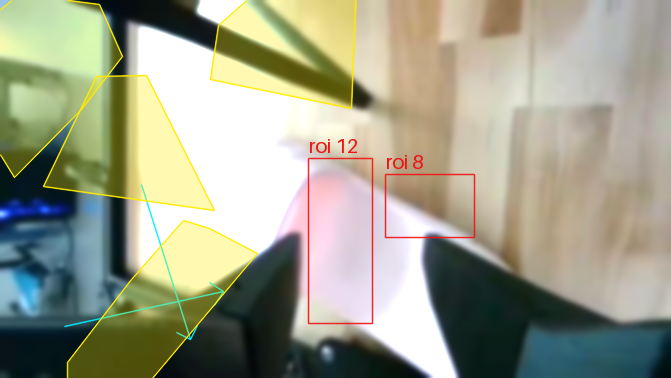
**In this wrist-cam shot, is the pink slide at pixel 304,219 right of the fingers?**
No.

